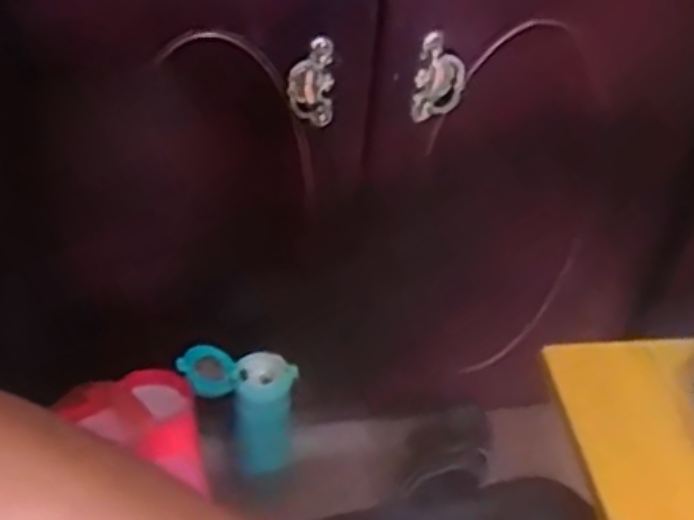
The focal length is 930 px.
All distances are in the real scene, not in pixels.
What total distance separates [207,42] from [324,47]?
0.100 m

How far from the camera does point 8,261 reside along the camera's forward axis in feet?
3.033

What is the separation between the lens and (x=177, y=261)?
3.427 feet

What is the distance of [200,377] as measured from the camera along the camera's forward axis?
3.108 feet

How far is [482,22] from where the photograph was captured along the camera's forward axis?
2.625 feet

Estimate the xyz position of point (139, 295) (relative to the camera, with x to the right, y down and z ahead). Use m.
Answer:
(-0.238, 0.040, 1.048)

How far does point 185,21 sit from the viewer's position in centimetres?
73.8

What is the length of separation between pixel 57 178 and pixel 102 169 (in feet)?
0.147

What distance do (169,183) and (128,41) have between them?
23.9cm

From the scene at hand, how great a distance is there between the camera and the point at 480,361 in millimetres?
1122

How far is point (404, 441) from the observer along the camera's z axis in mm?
1184

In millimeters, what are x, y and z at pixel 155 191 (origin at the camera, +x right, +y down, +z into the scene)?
(-201, -72, 954)

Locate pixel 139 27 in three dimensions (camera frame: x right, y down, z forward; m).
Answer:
(-0.168, -0.189, 0.730)

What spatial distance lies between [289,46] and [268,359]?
1.154ft

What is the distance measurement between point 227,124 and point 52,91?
0.684 feet

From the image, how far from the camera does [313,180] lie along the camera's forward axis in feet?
3.014

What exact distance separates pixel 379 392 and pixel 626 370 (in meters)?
0.562

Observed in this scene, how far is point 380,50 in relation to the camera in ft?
2.660
